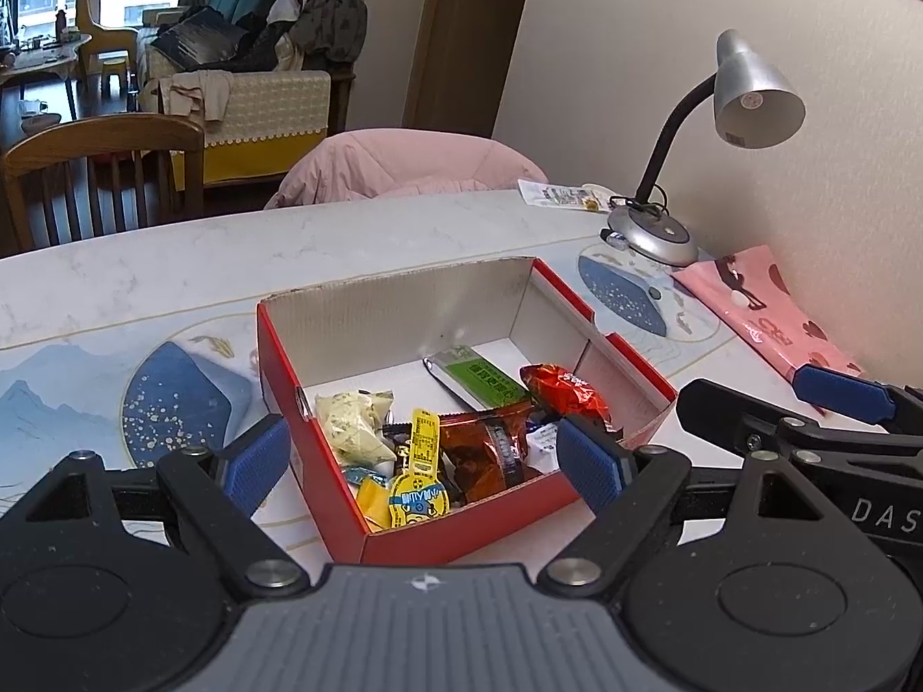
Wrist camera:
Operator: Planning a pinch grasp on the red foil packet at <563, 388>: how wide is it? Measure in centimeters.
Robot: It's about 3.7 cm across.
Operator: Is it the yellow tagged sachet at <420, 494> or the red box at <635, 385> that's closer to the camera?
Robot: The yellow tagged sachet is nearer.
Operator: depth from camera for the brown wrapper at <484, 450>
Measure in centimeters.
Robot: Roughly 36.6 cm.
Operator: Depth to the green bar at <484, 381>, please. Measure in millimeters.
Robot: The depth is 466 mm.
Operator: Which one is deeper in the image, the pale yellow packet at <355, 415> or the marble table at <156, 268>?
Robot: That's the marble table.
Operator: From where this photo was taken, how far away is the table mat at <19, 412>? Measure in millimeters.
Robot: Roughly 352 mm.
